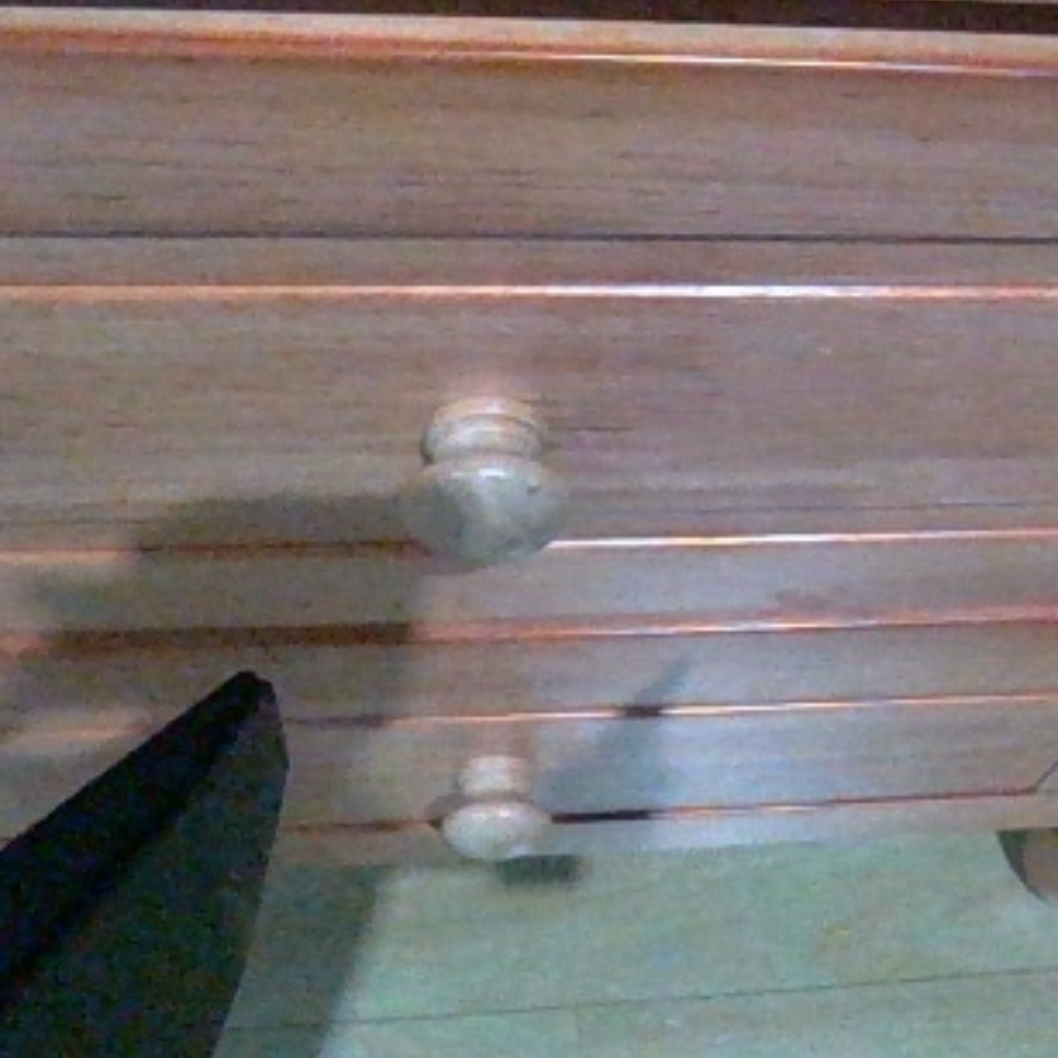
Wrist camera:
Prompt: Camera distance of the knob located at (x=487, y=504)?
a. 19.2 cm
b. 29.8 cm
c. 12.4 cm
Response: a

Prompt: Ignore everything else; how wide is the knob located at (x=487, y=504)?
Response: 2.1 cm

